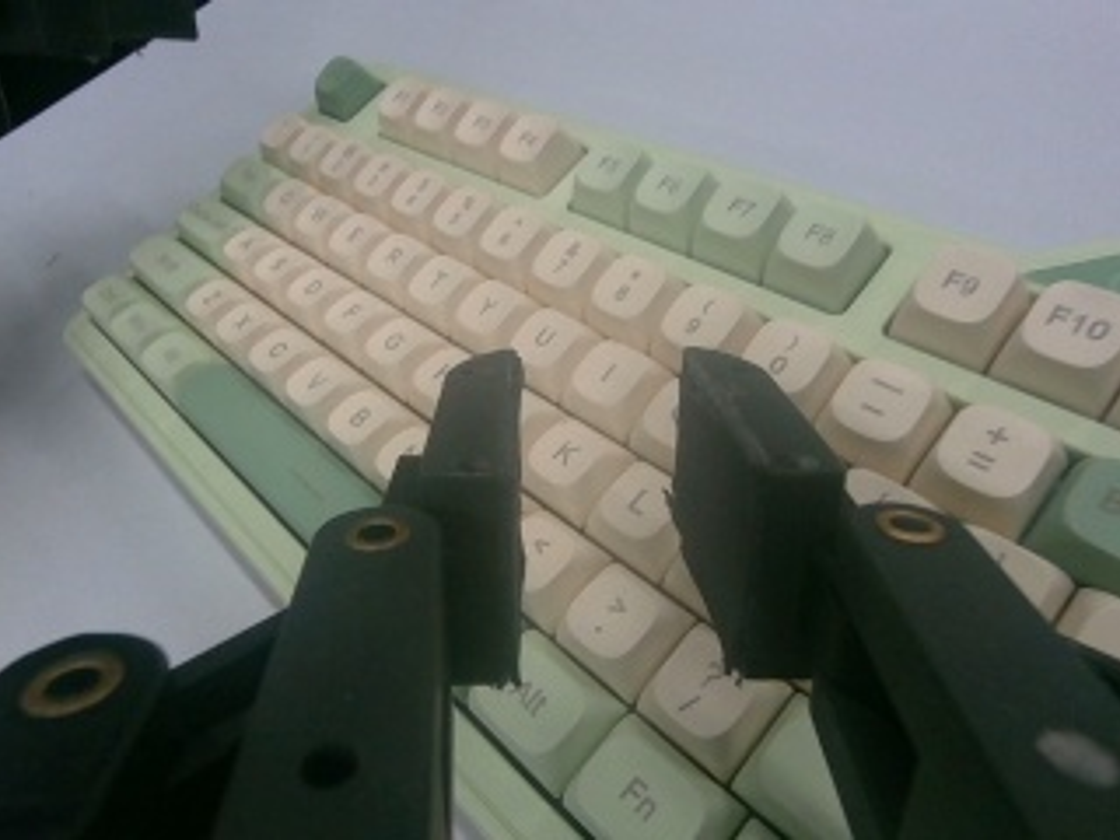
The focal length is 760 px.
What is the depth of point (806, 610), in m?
0.082
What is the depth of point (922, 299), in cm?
13.6
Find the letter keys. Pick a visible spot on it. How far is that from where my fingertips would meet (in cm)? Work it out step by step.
Where the fingertips would meet: pixel (605, 464), depth: about 11.2 cm
Letter keys: pixel (575, 460), depth: about 14.5 cm
Forward = object depth - fingertip depth = 14.5 - 11.2 = 3.3 cm
Right of the fingertips: about -0.3 cm
Down from the fingertips: about 0.1 cm
Distance = sqrt(forward^2 + right^2 + down^2) = sqrt(3.3^2 + (-0.3)^2 + 0.1^2) = 3.3 cm
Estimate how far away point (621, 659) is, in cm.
12.1
